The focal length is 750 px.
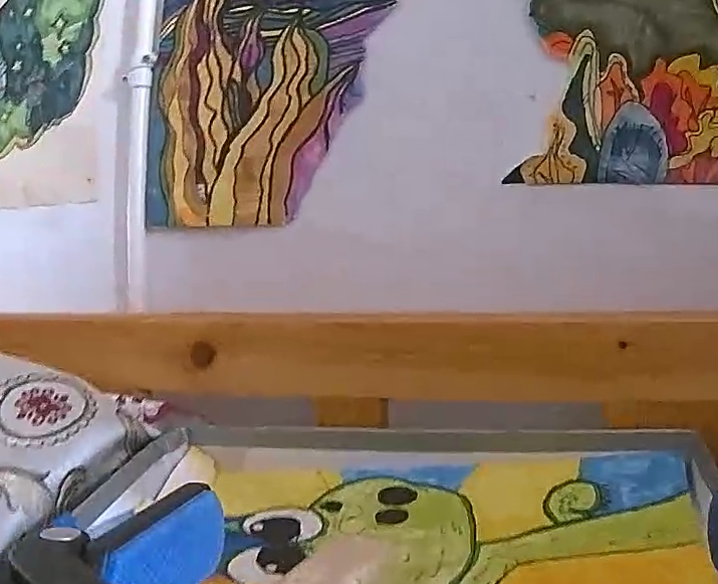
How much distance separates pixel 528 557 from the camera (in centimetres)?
37.4

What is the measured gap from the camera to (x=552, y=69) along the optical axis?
518 mm

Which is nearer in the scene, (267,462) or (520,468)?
(520,468)

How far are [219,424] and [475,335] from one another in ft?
0.63

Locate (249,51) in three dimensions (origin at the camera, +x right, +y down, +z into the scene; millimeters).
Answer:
(-91, -192, 579)

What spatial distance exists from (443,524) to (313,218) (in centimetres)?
25.7

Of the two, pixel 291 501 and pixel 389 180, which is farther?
pixel 389 180

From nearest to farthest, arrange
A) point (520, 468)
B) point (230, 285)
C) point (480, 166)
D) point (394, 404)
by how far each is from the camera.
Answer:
1. point (520, 468)
2. point (394, 404)
3. point (480, 166)
4. point (230, 285)

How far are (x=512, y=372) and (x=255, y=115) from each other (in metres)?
0.28

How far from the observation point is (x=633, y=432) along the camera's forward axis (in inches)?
17.37

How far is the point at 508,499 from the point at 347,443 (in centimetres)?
11.7

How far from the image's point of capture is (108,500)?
434 mm

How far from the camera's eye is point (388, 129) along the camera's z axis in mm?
553

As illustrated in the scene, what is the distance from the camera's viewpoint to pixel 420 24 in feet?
1.78

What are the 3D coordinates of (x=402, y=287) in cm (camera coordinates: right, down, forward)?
(3.2, -0.3, 55.6)

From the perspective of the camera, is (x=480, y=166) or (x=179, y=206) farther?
(x=179, y=206)

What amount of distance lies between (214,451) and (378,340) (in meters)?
0.14

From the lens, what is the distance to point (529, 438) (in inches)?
18.24

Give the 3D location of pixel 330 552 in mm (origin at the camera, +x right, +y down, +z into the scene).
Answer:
(-15, 119, 332)

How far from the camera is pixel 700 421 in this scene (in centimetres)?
43.3

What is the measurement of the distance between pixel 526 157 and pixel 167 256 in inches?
11.71

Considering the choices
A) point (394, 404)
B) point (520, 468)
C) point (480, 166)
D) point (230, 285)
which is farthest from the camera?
point (230, 285)

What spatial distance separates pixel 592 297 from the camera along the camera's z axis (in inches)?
20.40
